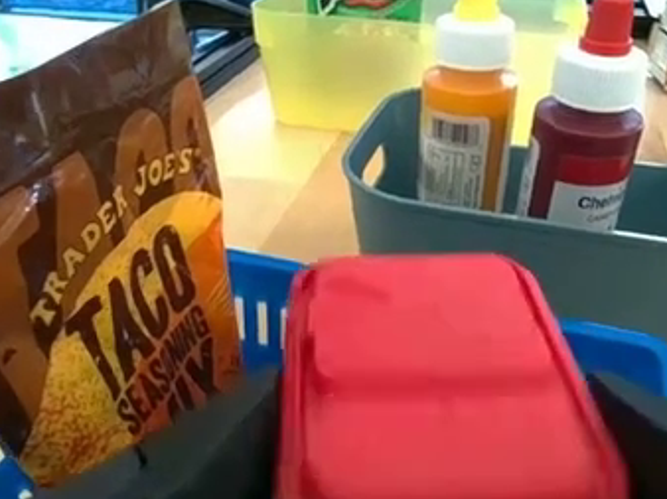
If the red bottle seen at [591, 111] is to end up where the orange bottle seen at [470, 101] is now, must it go right or left in the camera view? left
Suppose the orange bottle seen at [470, 101] gets towed away from the brown taco-seasoning packet seen at [70, 300]. Which side of the orange bottle seen at [470, 101] is at the back, right or left? left
Does the red bottle seen at [591, 111] fail to be farther from the camera than the brown taco-seasoning packet seen at [70, 300]? no
If the goal is to get the red-lidded container seen at [448, 432] farther from the photo's vertical midline, should I tap its right or left side? left
From the camera's view, would pushing the red bottle seen at [591, 111] on its left side make it slide toward the brown taco-seasoning packet seen at [70, 300]? no
